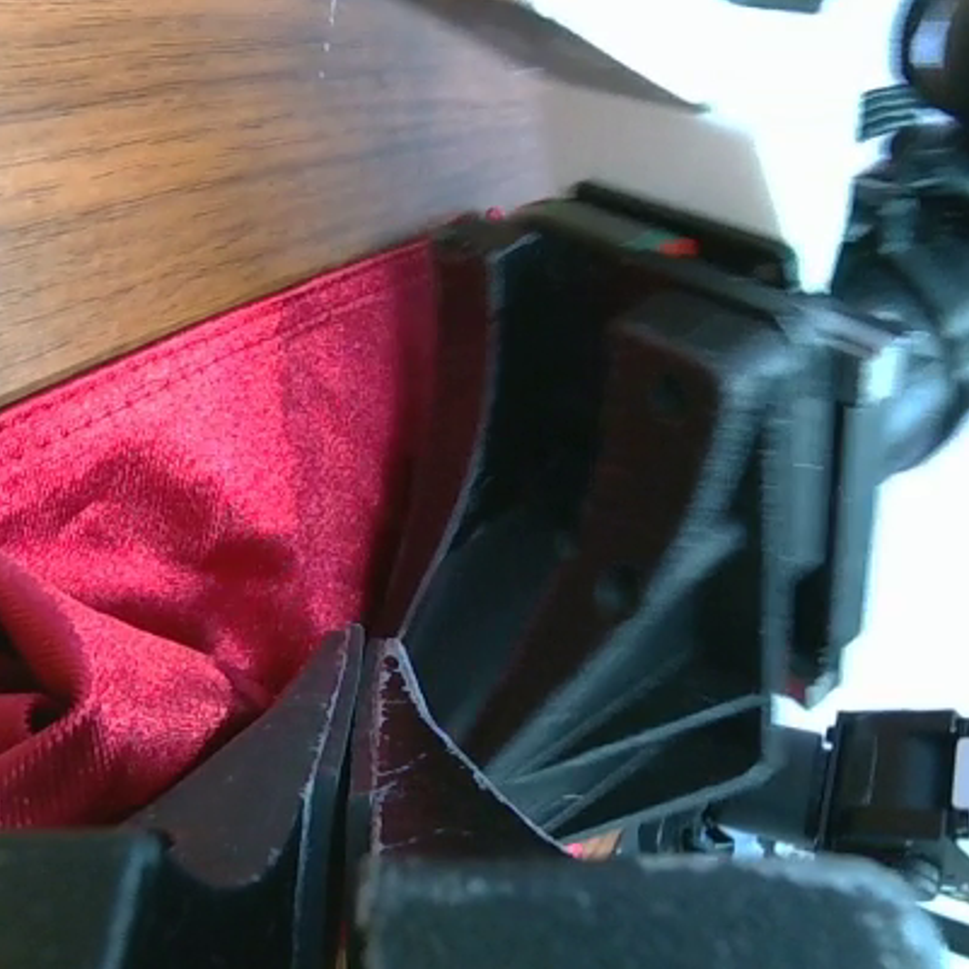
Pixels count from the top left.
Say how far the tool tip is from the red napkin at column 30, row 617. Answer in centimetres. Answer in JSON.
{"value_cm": 5.5}

